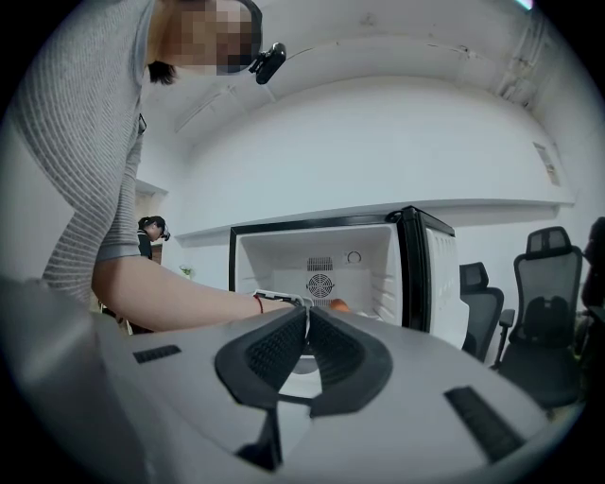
Say how far the point at (221,262) is from the point at (200,152). [cm]
183.0 cm
Say the depth of the point at (301,128). [cm]
115.7 cm
Identify whichever of the point at (200,152) and the point at (221,262) lies farther from the camera.
the point at (200,152)
